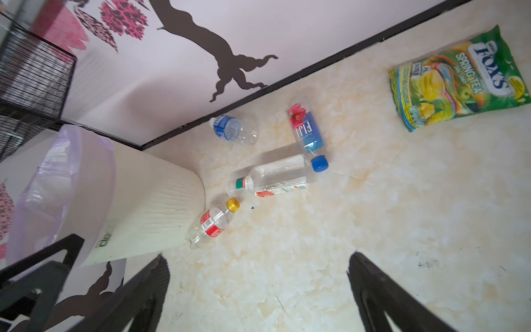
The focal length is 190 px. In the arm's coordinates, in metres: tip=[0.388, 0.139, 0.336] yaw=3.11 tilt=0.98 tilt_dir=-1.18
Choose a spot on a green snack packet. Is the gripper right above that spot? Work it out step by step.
Green snack packet: pixel (467, 81)
Spot straight below the gripper: (343, 245)
Offset right in the image ≈ 0.228 m
Offset up in the image ≈ 0.228 m
Image right, in the arm's axes = (cos(yaw), sin(yaw)) = (cos(3.11), sin(3.11)) = (-1.000, 0.032)
Image up, in the arm's axes = (-sin(yaw), cos(yaw)) = (-0.032, -1.000)
Move = offset right * image right + offset up * image up = 0.228 * (-1.000, 0.032) + 0.228 * (-0.032, -1.000) = (-0.235, -0.221) m
Target = tip + move = (0.388, 0.139) + (-0.235, -0.221) = (0.153, -0.082) m
Length of the move = sqrt((-0.235)^2 + (-0.221)^2) = 0.323 m
Lined up (within 0.02 m)? 0.323 >= 0.02, so no
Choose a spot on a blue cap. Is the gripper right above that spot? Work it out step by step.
Blue cap: pixel (319, 163)
Spot straight below the gripper: (343, 245)
Offset right in the image ≈ -0.014 m
Offset up in the image ≈ 0.141 m
Image right, in the arm's axes = (cos(yaw), sin(yaw)) = (cos(3.11), sin(3.11)) = (-1.000, 0.032)
Image up, in the arm's axes = (-sin(yaw), cos(yaw)) = (-0.032, -1.000)
Move = offset right * image right + offset up * image up = -0.014 * (-1.000, 0.032) + 0.141 * (-0.032, -1.000) = (0.009, -0.141) m
Target = tip + move = (0.388, 0.139) + (0.009, -0.141) = (0.397, -0.002) m
Length of the move = sqrt(0.009^2 + (-0.141)^2) = 0.141 m
Lined up (within 0.02 m)? 0.141 >= 0.02, so no
